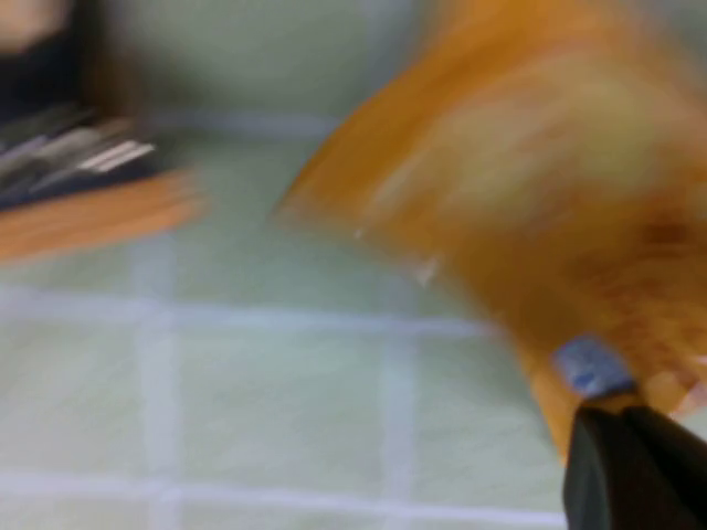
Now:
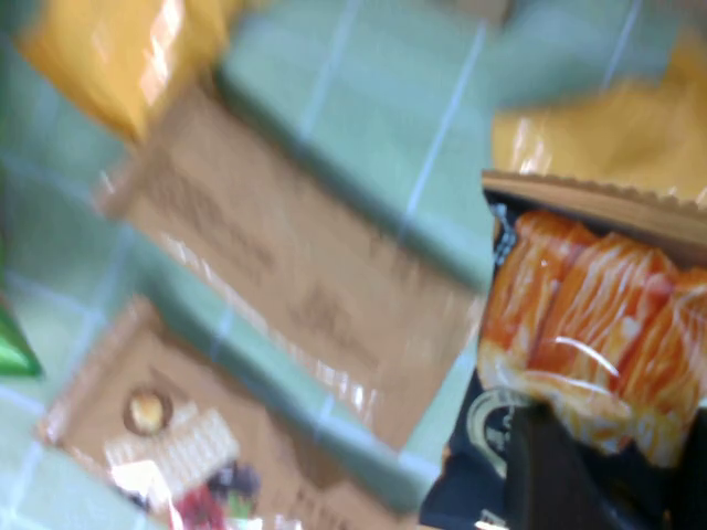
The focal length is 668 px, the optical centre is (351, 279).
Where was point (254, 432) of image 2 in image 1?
out of view
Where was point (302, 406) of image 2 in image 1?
out of view
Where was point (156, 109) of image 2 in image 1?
out of view
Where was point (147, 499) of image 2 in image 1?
out of view
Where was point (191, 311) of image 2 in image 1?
out of view
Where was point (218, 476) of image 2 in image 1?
out of view
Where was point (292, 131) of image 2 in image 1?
out of view
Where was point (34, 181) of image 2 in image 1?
out of view
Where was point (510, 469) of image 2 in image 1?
on the gripper
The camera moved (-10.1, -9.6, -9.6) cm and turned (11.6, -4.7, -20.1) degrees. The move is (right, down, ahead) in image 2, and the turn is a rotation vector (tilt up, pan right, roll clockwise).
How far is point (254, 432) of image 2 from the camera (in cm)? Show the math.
Match in image 1: out of view, so can't triangulate
Estimated depth ≈ 23.3 cm
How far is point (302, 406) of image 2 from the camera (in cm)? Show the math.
Match in image 1: out of view, so can't triangulate
Estimated depth ≈ 24.7 cm
